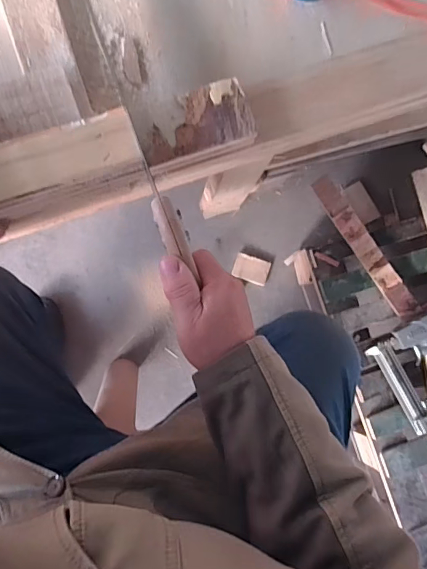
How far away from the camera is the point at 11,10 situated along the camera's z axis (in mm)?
408

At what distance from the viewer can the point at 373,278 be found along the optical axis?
3.094 ft

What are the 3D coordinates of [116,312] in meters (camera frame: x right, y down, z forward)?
(-0.224, 0.065, 0.981)

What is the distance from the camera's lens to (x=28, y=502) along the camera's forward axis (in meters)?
0.356

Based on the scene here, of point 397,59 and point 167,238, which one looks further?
point 397,59

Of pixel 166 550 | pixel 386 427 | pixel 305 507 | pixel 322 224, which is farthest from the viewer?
pixel 322 224

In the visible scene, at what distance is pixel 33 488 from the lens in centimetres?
36.5

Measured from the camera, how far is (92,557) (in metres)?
0.238

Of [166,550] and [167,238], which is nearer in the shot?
[166,550]

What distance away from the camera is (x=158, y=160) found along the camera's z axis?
0.395 metres

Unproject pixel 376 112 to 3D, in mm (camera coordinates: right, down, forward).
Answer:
(164, -173, 445)

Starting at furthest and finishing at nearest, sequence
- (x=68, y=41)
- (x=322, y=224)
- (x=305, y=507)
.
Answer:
(x=322, y=224), (x=68, y=41), (x=305, y=507)

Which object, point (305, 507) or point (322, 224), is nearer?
point (305, 507)

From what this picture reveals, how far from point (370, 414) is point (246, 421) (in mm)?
665

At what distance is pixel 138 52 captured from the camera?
433 mm

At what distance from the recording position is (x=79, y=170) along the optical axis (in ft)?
1.209

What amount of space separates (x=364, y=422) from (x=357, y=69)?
0.722 meters

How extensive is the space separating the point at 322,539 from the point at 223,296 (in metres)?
0.202

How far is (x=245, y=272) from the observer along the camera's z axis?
1.019 metres

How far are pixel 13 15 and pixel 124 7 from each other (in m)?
0.108

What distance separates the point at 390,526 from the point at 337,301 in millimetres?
636

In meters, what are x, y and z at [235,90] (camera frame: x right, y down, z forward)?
(0.020, -0.181, 0.406)

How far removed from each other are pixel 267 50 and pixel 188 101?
0.121 meters
